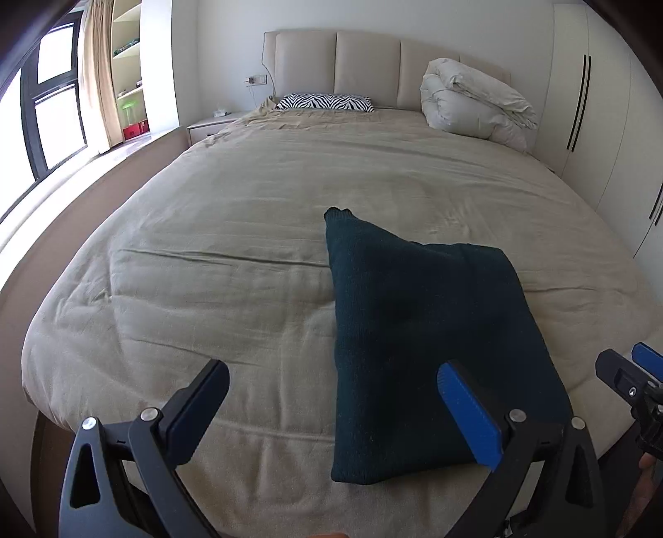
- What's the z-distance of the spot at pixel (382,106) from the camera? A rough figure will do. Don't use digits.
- one hundred forty-four centimetres
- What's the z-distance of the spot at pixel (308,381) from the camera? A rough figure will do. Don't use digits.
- twenty centimetres
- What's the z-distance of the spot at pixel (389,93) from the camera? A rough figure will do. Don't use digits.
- one hundred thirty-eight centimetres
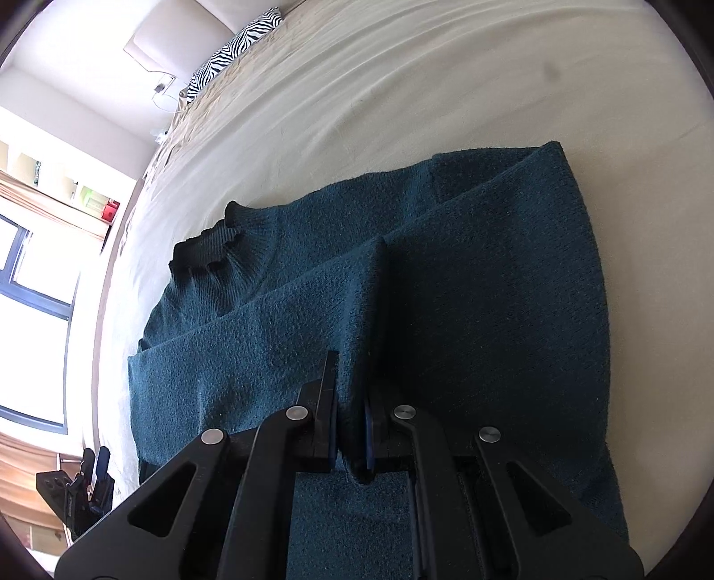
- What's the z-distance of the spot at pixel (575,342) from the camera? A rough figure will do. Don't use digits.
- eight centimetres
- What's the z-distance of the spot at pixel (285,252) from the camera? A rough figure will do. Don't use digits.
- eighteen centimetres
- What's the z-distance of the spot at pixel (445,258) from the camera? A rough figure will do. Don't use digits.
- eleven centimetres
